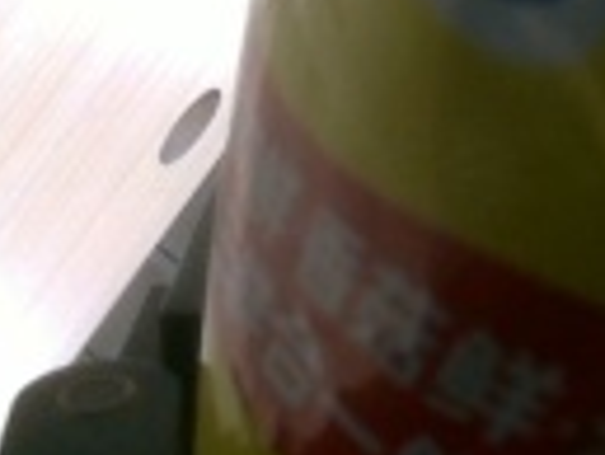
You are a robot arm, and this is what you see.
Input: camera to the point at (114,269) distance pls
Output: 588 mm.
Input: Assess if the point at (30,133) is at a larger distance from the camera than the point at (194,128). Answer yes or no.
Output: No.
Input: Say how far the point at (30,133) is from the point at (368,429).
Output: 351 mm.
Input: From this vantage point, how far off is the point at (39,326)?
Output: 539 mm.
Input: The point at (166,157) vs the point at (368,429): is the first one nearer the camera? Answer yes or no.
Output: No.
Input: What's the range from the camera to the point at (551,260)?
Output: 52 mm.
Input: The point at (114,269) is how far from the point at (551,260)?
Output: 549 mm.
